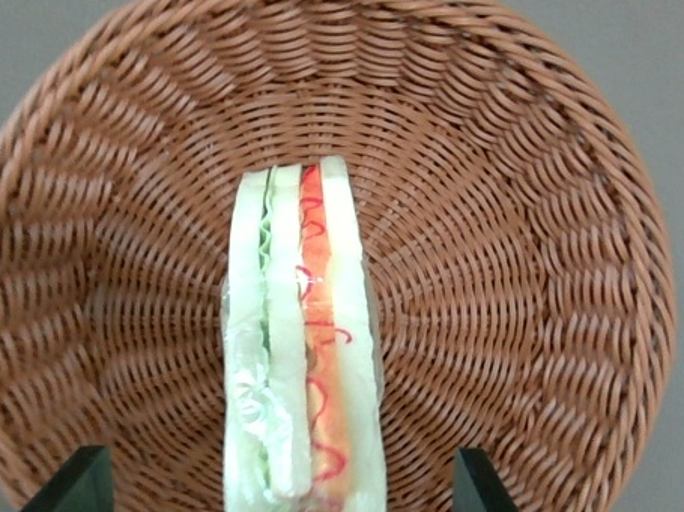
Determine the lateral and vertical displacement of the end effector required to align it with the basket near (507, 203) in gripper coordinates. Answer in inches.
right 3.8 in, up 2.5 in
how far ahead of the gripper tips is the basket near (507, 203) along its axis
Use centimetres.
12.6 cm
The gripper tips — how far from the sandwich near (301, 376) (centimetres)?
2.9 cm
